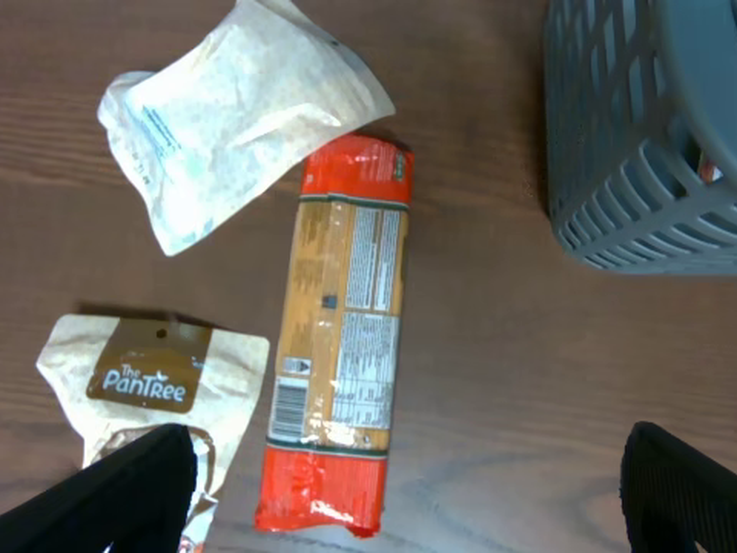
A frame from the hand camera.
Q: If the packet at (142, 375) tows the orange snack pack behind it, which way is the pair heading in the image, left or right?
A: Left.
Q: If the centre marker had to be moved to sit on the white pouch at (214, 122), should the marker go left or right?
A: Left.
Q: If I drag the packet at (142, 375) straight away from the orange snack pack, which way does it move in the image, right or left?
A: Left.
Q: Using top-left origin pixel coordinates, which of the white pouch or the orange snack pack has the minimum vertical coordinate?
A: The white pouch.
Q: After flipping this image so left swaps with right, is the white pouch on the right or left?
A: Right.
